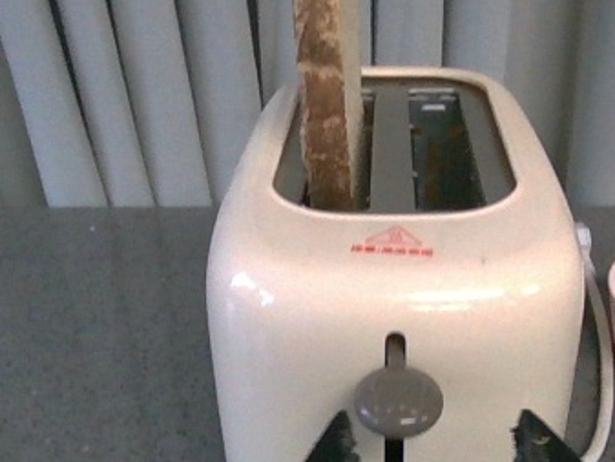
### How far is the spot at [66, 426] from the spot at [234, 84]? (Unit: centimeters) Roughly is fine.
28 cm

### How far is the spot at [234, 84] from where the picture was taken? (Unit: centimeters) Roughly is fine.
55 cm

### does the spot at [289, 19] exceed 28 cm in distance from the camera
yes

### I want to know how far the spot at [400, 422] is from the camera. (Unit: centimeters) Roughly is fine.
18 cm

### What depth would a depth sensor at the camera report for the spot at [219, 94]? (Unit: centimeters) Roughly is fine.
56 cm

